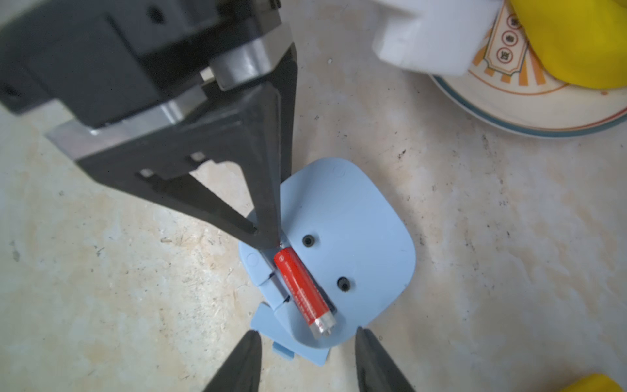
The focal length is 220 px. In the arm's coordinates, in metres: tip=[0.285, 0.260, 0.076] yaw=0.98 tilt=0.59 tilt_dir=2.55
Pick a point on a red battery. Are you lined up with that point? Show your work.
Red battery: pixel (302, 288)
Where the gripper would land: (310, 314)
Gap right in the picture ≈ -0.005 m
Gap up in the picture ≈ 0.012 m
Picture right, in the arm's axes = (cos(yaw), sin(yaw)) = (cos(0.98), sin(0.98)) = (0.557, 0.830)
Picture up, in the arm's axes = (-sin(yaw), cos(yaw)) = (-0.830, 0.557)
Move = gap right * picture right + gap up * picture up = -0.005 * (0.557, 0.830) + 0.012 * (-0.830, 0.557) = (-0.013, 0.003) m
Target = tip + move = (0.285, 0.260) + (-0.013, 0.003) = (0.272, 0.263) m
Length of the move = sqrt((-0.013)^2 + 0.003^2) = 0.013 m
Lined up (within 0.02 m)? 0.013 < 0.02, so yes
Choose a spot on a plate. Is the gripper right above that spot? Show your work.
Plate: pixel (509, 112)
Where the gripper would land: (310, 314)
Gap right in the picture ≈ 0.138 m
Gap up in the picture ≈ 0.120 m
Picture right, in the arm's axes = (cos(yaw), sin(yaw)) = (cos(0.98), sin(0.98)) = (0.557, 0.830)
Picture up, in the arm's axes = (-sin(yaw), cos(yaw)) = (-0.830, 0.557)
Move = gap right * picture right + gap up * picture up = 0.138 * (0.557, 0.830) + 0.120 * (-0.830, 0.557) = (-0.023, 0.181) m
Target = tip + move = (0.285, 0.260) + (-0.023, 0.181) = (0.262, 0.441) m
Length of the move = sqrt((-0.023)^2 + 0.181^2) = 0.182 m
Lined up (within 0.02 m)? 0.182 >= 0.02, so no
